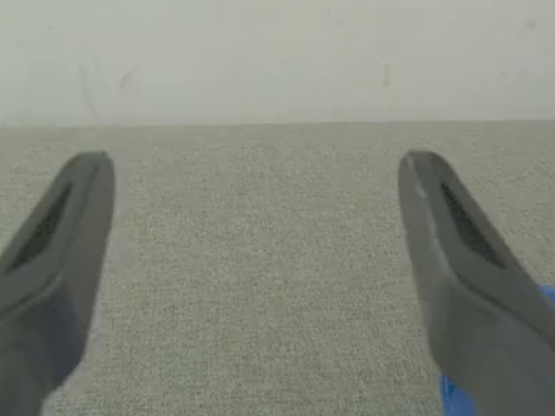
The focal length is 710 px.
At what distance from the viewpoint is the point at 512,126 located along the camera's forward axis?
1.573ft

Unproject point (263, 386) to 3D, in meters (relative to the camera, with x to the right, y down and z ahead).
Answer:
(-0.006, 0.067, 0.292)

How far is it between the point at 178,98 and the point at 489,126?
27.1 centimetres

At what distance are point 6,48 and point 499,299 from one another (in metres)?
0.583

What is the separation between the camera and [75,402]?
286 mm

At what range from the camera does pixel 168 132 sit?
48.5cm

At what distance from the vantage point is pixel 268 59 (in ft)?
1.978

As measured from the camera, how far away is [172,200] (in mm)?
407

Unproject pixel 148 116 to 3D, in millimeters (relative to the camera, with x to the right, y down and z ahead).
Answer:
(-115, -80, 626)

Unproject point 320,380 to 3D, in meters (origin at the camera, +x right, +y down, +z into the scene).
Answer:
(0.016, 0.065, 0.293)

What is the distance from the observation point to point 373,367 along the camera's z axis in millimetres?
300

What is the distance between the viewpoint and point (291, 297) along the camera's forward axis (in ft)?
1.095

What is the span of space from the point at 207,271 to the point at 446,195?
268mm

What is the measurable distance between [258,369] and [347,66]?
1.213 ft

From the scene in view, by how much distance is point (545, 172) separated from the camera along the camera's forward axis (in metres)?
0.426

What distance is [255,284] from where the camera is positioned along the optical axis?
341 mm
